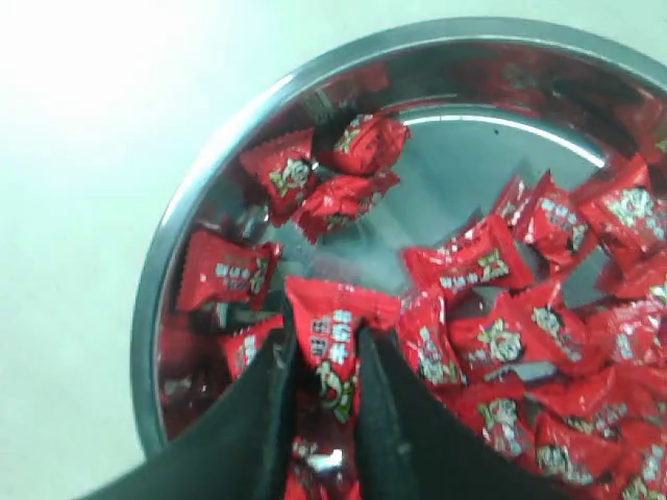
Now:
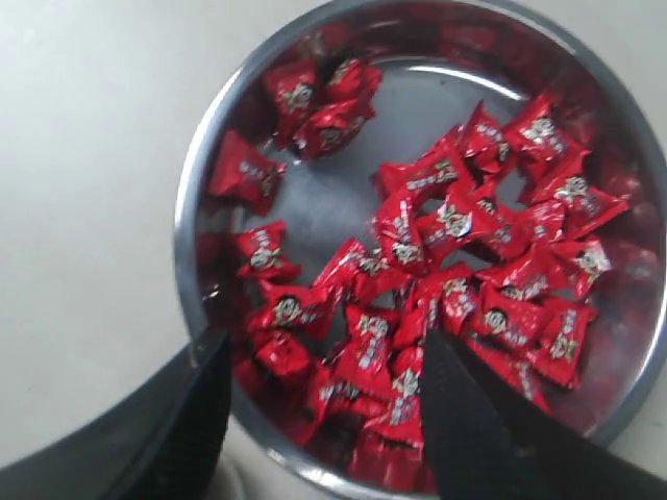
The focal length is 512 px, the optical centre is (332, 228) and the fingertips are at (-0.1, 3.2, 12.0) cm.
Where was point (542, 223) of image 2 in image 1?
[627, 334]
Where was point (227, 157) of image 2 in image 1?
[197, 265]
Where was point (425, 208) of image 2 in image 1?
[466, 309]
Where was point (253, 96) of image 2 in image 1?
[230, 180]
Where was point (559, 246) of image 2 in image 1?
[648, 374]
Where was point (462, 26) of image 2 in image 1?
[533, 71]
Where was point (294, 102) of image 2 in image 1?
[286, 183]
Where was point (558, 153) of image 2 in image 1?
[656, 241]
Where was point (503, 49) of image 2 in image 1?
[591, 100]
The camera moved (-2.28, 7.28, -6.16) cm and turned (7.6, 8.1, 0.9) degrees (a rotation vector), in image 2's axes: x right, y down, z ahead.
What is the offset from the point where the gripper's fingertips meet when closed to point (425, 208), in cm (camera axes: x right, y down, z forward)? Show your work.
In image 1: (466, 309)
Lens distortion: small
Corrected for the turn = (466, 309) rotated by (-7.6, -8.1, -0.9) degrees = (395, 376)
Disparity in y = 376 - 208 = 168 px
Pixels from centre = 376 - 228 = 148 px
Depth = (focal length * move down - pixels from centre * move ahead) / disparity = (512 * 7.28 - 148 * (-6.16)) / 168 = (3727.36 - (-911.68)) / 168 = 4639.04 / 168 = 27.6 cm
Right of the camera = (x - centre x) * depth / focal length = (425 - 332) * 27.6 / 512 = 5.0 cm
Down from the camera = (y - centre y) * depth / focal length = (208 - 228) * 27.6 / 512 = -1.1 cm
From the fingertips = (right, down, depth) - fingertips = (5.0, -1.1, 27.6) - (-0.1, 3.2, 12.0) = (5.1, -4.3, 15.6) cm
Would closing now pinch that exact spot? no
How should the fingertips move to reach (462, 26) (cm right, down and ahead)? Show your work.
In image 1: (533, 71)
Lens distortion: small
Corrected for the turn = (533, 71) rotated by (-7.6, -8.1, -0.9) degrees = (447, 146)
Disparity in y = 146 - 26 = 120 px
Pixels from centre = 146 - 228 = -82 px
Depth = (focal length * move down - pixels from centre * move ahead) / disparity = (512 * 7.28 - (-82) * (-6.16)) / 120 = (3727.36 - 505.12) / 120 = 3222.24 / 120 = 26.9 cm
Right of the camera = (x - centre x) * depth / focal length = (462 - 332) * 26.9 / 512 = 6.8 cm
Down from the camera = (y - centre y) * depth / focal length = (26 - 228) * 26.9 / 512 = -10.6 cm
From the fingertips = (right, down, depth) - fingertips = (6.8, -10.6, 26.9) - (-0.1, 3.2, 12.0) = (6.9, -13.8, 14.9) cm
Would closing now pinch that exact spot? no
